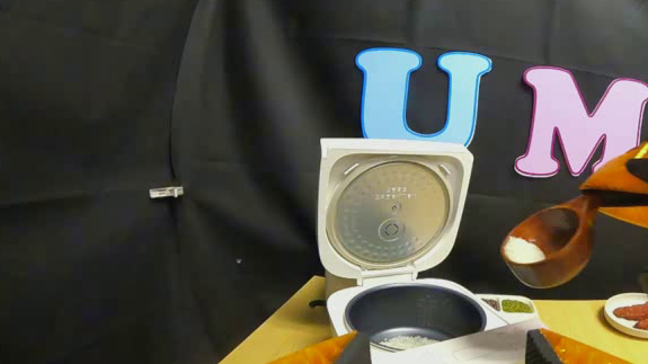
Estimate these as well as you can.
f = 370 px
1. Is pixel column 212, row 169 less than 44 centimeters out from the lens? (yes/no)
No
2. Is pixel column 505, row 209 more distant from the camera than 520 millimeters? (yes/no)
Yes
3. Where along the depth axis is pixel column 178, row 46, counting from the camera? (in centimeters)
91.5 centimeters from the camera.
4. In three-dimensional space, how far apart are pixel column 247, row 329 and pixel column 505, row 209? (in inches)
It's about 34.6 inches.
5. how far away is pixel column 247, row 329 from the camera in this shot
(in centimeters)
It's roughly 105.7 centimeters from the lens.
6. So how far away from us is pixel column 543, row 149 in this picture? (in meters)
Somewhere near 0.710 meters.
